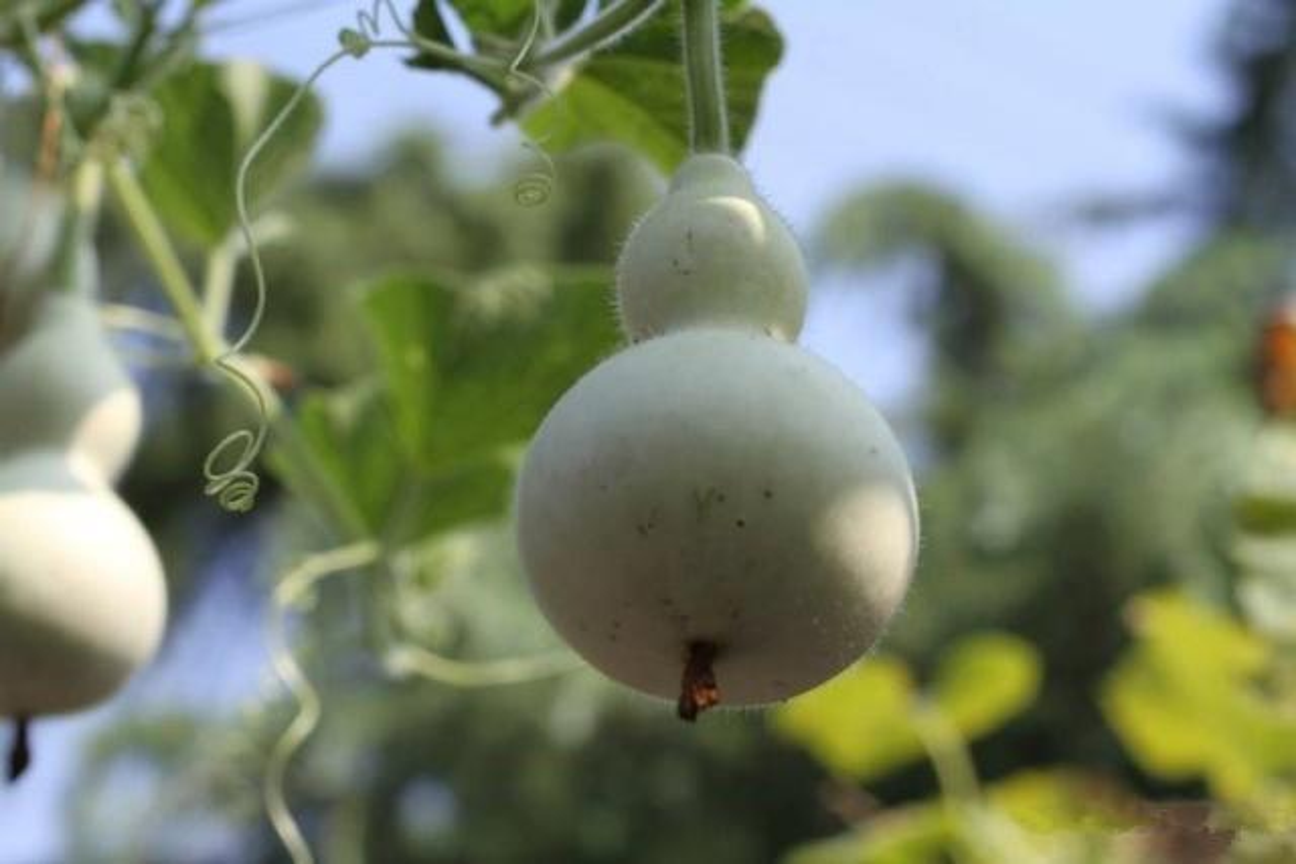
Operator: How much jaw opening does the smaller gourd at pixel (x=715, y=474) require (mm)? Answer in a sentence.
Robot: To fit around the smaller gourd at pixel (x=715, y=474), the fingers should spread 92 millimeters.
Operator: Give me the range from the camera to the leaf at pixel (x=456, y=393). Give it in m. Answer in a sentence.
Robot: The range from the camera to the leaf at pixel (x=456, y=393) is 0.904 meters.
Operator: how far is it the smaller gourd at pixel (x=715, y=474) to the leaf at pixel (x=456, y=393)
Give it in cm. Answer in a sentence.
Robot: In the real scene, the smaller gourd at pixel (x=715, y=474) and the leaf at pixel (x=456, y=393) are separated by 34.6 centimeters, point to point.
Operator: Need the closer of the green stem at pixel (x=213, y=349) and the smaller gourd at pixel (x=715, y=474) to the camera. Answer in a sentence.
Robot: Comparing the green stem at pixel (x=213, y=349) with the smaller gourd at pixel (x=715, y=474), the nearer to the camera is the smaller gourd.
